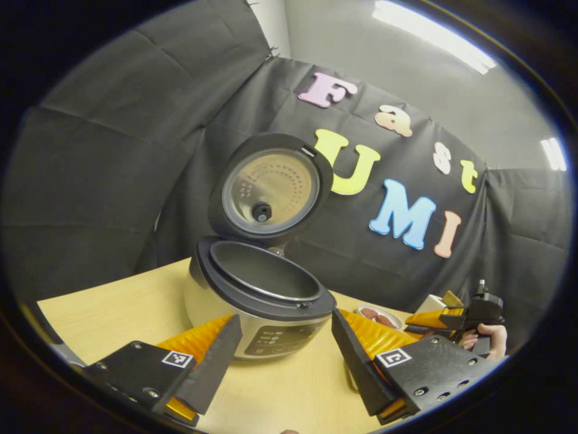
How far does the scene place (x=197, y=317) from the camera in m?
0.201

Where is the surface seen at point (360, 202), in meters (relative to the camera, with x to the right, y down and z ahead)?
(0.346, -0.079, 0.886)

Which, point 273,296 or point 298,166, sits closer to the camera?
point 273,296

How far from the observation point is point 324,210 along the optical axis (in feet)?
2.868

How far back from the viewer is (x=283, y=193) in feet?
1.311

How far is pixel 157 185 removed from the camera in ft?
2.057

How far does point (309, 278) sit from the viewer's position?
1.142 ft

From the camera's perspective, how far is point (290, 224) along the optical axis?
439 millimetres

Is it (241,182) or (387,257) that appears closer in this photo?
(241,182)

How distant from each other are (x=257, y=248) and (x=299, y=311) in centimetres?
21.0

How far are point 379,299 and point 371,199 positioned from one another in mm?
621

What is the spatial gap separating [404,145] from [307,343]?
118.3 cm

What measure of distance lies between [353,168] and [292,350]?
2.946 feet

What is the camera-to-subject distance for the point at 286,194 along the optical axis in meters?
0.404

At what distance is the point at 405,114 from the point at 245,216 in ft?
4.366

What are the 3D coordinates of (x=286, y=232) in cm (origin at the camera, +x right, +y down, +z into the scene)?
(-0.6, 4.0, 43.5)

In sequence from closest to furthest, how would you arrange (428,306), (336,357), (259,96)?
(336,357)
(428,306)
(259,96)

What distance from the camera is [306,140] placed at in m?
0.892

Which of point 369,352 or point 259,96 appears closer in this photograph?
point 369,352

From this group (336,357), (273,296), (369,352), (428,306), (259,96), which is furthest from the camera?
(259,96)

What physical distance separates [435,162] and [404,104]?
54.3cm

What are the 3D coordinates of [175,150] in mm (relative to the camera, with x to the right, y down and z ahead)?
(-473, -317, 660)

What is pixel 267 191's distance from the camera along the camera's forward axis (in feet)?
1.246
